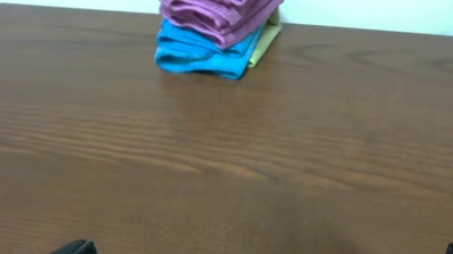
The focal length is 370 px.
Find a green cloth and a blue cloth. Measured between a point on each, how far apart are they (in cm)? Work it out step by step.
Green cloth: at (255, 59), depth ≈ 48.6 cm
Blue cloth: at (186, 55), depth ≈ 45.2 cm
Difference across the image ≈ 8.2 cm
Depth difference = 48.6 - 45.2 = 3.4 cm
Straight-line distance = sqrt(difference across the image^2 + depth difference^2) = sqrt(8.2^2 + 3.4^2) = 8.9 cm
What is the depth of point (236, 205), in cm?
30.7
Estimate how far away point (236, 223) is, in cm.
29.2
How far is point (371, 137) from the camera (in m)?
0.379
